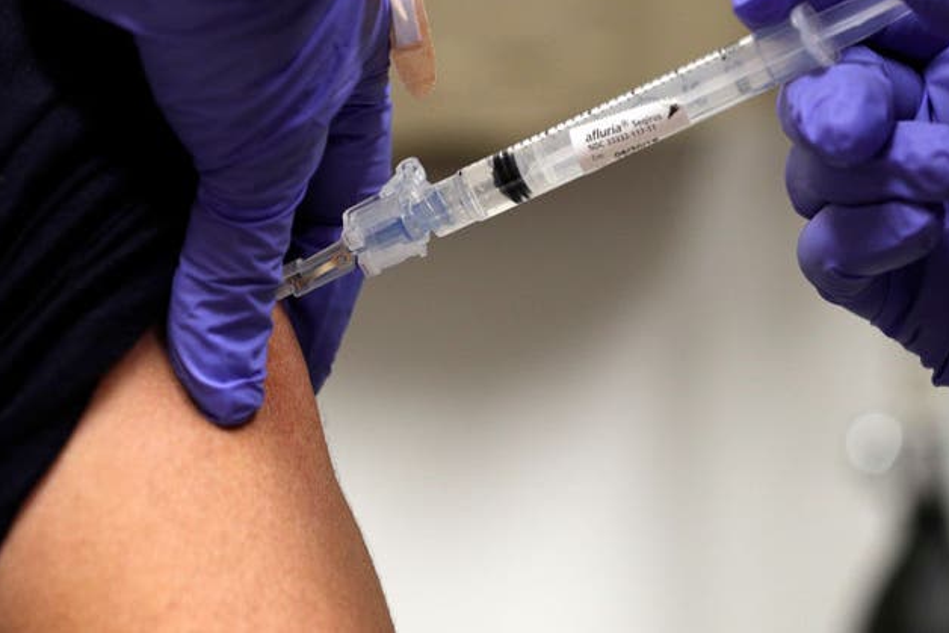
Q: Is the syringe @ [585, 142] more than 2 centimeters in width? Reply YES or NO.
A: NO.
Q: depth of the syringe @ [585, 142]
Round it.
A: The syringe @ [585, 142] sits about 39 centimeters away.
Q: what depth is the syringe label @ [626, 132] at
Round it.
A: The depth is 38 centimeters.
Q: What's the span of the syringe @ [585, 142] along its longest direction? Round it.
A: About 13 centimeters.
